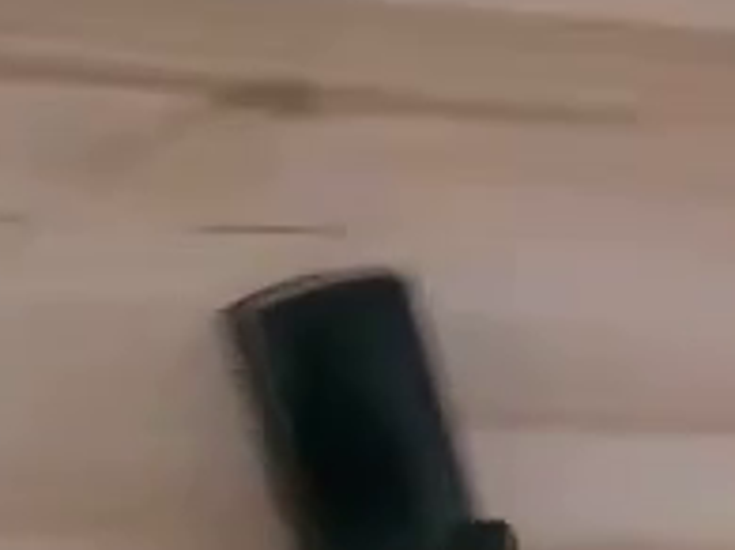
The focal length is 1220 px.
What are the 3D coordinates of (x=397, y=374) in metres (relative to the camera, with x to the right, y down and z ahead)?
(0.006, 0.016, 0.203)

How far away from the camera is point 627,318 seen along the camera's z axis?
0.861 feet

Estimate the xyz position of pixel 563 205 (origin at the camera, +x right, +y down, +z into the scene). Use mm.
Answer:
(43, -15, 265)

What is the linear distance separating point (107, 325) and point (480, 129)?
0.281ft

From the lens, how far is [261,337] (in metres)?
0.205

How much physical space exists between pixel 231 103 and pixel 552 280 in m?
0.075

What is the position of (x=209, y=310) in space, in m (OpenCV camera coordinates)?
(-0.030, 0.008, 0.255)

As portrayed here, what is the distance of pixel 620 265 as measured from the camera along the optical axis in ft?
0.867

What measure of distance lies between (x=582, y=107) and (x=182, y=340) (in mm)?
98

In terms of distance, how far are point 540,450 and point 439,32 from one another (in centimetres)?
9.2

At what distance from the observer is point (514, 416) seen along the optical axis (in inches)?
10.10

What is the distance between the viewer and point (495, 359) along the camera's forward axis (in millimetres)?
258

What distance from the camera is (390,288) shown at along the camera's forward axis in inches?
8.08

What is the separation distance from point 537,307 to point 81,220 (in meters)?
0.092

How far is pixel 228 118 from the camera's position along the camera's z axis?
26.2cm

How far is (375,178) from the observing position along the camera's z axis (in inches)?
10.34

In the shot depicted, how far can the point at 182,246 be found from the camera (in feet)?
0.843
